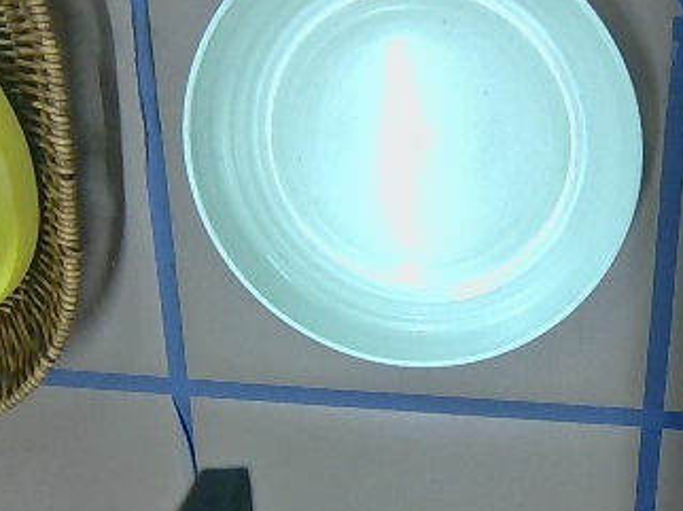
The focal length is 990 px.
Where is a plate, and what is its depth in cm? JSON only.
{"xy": [414, 141], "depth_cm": 43.6}
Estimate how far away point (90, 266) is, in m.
0.487
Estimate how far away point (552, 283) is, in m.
0.439
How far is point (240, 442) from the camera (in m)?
0.510
